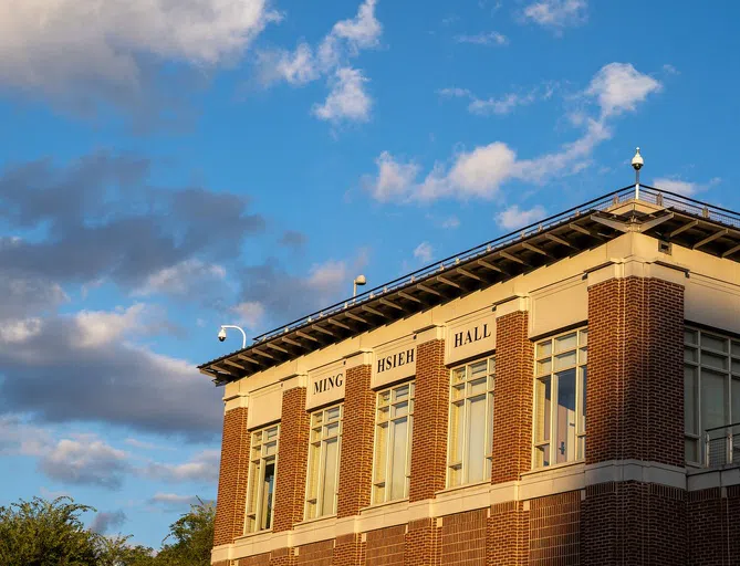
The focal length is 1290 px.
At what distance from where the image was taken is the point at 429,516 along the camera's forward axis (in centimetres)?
3794

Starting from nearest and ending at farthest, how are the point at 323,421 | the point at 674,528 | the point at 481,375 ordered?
1. the point at 674,528
2. the point at 481,375
3. the point at 323,421

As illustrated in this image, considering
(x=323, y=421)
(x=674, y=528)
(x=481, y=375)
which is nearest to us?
(x=674, y=528)

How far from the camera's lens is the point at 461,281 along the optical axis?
128ft

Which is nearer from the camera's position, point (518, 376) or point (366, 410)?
point (518, 376)

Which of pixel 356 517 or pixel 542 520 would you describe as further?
pixel 356 517

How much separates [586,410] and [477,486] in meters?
4.74

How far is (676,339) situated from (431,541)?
379 inches

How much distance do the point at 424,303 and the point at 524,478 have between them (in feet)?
26.1

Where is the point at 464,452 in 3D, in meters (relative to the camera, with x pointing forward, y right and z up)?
(38.00, 2.78, -5.01)

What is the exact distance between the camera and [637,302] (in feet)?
109

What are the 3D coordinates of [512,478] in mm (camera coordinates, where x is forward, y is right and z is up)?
(35031, 3884, -5314)

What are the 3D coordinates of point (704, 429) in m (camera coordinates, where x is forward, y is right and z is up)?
(33.56, 8.71, -3.82)

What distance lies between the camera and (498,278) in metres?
37.8

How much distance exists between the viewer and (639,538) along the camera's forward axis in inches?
1234

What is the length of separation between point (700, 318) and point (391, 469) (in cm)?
1180

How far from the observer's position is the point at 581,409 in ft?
112

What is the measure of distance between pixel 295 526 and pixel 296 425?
3557mm

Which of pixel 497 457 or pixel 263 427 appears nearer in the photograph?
pixel 497 457

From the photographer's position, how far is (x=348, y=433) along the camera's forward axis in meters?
42.7

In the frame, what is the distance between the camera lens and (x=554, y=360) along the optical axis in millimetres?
35438

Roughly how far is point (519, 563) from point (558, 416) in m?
4.07

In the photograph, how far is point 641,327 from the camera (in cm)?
3294
